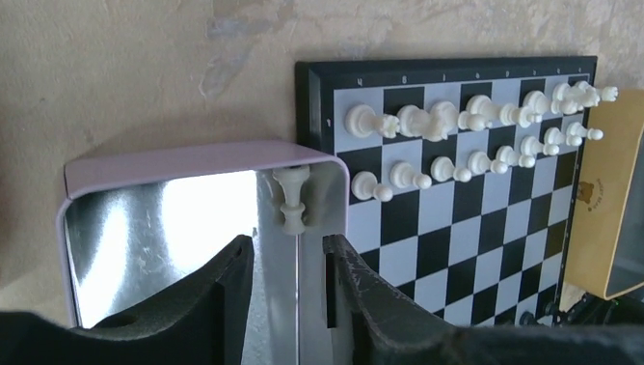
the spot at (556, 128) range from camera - 32.8 centimeters
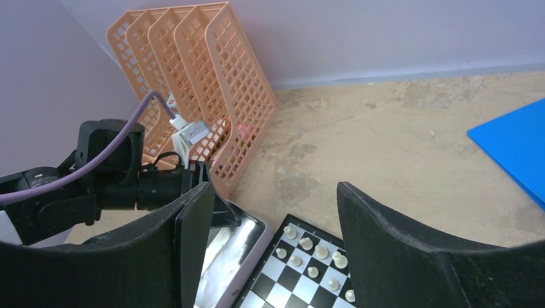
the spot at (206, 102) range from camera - 59.3 centimeters
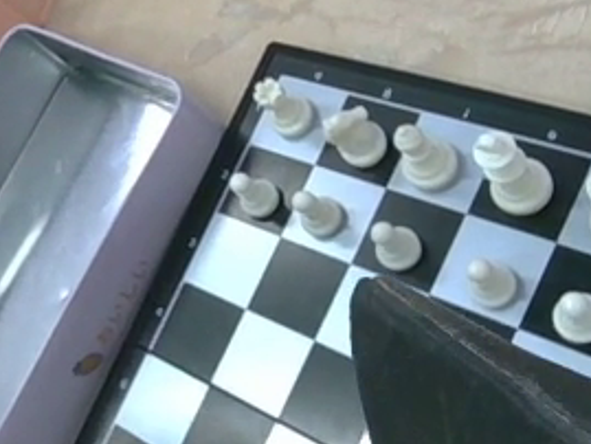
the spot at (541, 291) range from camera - 34.0 centimeters
